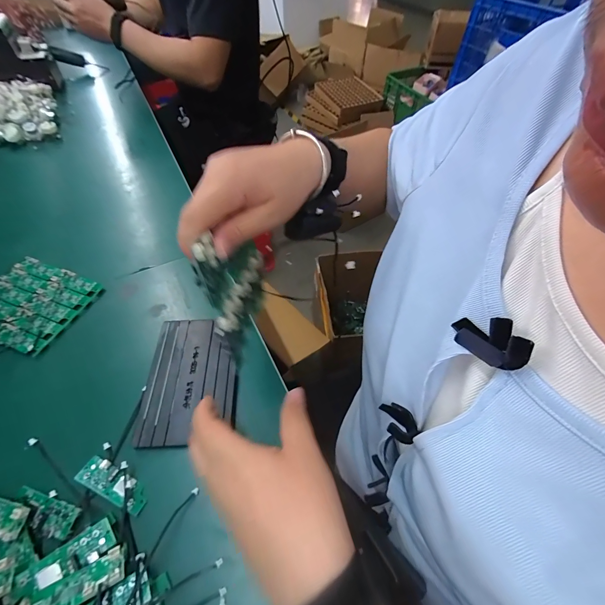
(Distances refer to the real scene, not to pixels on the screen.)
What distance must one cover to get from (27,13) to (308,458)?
5.352 ft

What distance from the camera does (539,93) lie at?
0.609ft

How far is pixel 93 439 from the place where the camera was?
0.371 meters

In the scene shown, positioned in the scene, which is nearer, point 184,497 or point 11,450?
point 184,497

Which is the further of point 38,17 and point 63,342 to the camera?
point 38,17

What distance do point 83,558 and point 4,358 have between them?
0.250 m

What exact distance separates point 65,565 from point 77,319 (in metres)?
0.266

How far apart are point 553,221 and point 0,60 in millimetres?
1211

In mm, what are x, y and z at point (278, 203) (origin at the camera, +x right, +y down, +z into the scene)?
(-20, -80, 237)

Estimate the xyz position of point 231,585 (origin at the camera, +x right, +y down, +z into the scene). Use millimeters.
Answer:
(-59, 234, 245)

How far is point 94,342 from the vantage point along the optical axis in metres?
0.384

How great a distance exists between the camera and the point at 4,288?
40.3cm

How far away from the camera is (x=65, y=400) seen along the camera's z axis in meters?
0.368

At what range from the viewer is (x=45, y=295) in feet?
1.305

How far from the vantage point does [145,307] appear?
15.87 inches

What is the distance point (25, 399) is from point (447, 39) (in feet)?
7.095

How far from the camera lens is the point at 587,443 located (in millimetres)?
141

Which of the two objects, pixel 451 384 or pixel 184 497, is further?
pixel 184 497

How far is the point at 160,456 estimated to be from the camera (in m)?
0.293

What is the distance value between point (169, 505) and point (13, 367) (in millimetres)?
259

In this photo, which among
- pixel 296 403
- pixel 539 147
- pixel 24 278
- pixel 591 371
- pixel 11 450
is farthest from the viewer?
pixel 24 278

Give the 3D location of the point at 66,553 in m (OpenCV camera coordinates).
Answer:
(-0.191, 0.202, 0.236)

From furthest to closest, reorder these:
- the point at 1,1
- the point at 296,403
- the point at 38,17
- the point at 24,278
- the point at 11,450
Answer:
the point at 38,17 > the point at 1,1 > the point at 24,278 > the point at 11,450 > the point at 296,403
